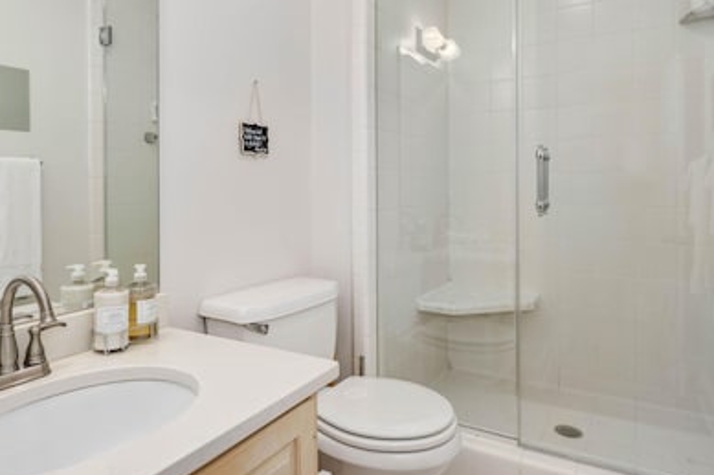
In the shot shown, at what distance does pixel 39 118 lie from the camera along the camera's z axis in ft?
3.23

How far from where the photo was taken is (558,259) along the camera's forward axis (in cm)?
226

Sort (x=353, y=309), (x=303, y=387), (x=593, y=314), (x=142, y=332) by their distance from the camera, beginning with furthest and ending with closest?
1. (x=593, y=314)
2. (x=353, y=309)
3. (x=142, y=332)
4. (x=303, y=387)

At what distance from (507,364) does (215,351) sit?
1584mm

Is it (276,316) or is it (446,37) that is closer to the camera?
(276,316)

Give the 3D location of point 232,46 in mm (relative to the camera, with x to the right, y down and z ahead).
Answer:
(-406, -624, 1454)

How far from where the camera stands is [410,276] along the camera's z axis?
2.16 m

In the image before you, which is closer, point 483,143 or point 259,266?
point 259,266

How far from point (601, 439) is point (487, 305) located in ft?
2.16

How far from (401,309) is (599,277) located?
926mm

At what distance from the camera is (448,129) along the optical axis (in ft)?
7.83

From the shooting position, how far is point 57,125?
1.02 m

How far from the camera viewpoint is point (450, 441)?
4.42 ft

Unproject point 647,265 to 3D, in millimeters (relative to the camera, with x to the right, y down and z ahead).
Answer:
(1251, 104, 2122)

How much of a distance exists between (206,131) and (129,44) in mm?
323

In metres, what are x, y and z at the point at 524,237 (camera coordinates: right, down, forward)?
(0.78, -0.01, 2.27)

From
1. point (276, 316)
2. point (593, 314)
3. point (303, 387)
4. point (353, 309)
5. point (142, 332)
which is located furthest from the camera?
point (593, 314)

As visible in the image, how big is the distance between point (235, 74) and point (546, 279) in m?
1.68

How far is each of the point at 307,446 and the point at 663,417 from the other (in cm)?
175

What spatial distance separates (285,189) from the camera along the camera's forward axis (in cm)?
175

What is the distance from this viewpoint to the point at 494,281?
2.36 meters

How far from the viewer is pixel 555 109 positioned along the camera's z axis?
2.15 metres

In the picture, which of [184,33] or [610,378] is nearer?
[184,33]
